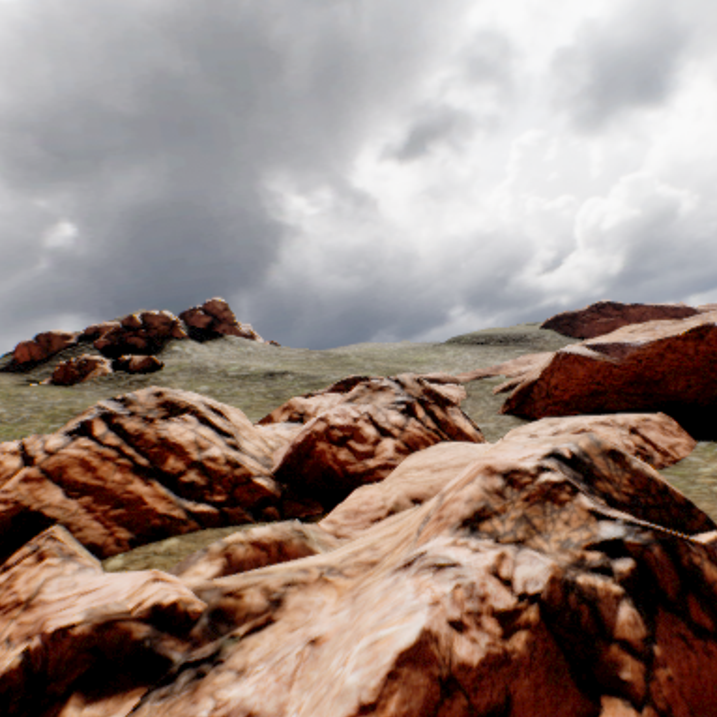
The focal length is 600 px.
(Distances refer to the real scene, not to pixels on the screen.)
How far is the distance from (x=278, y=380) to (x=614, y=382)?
3968 cm

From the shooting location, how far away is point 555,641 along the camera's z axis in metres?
11.5

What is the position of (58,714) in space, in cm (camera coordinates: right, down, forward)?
(-758, 925, 1661)

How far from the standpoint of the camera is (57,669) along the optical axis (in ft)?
58.1

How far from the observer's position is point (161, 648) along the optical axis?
17683 millimetres

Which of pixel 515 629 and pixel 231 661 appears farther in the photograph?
pixel 231 661

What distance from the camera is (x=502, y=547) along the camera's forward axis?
45.8 feet

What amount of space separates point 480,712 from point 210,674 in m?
8.64

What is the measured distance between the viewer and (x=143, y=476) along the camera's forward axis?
3212 centimetres

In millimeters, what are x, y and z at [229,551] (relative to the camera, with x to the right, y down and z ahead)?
(-4557, 7121, 22717)

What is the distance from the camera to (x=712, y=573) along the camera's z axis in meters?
13.6

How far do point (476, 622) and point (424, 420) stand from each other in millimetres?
27063

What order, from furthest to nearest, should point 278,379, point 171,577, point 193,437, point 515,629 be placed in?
point 278,379 → point 193,437 → point 171,577 → point 515,629

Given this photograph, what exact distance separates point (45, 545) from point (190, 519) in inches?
239

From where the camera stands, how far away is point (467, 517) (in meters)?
15.6

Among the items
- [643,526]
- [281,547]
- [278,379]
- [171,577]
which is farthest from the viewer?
[278,379]

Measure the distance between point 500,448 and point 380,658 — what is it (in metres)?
10.9

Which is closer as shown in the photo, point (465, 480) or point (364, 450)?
point (465, 480)

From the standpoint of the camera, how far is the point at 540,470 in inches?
633

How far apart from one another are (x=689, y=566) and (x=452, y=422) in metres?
26.3

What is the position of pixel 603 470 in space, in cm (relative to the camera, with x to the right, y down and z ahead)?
(746, 344, 1718)

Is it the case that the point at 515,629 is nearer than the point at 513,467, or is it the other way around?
the point at 515,629

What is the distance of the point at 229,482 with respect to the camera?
32739 millimetres
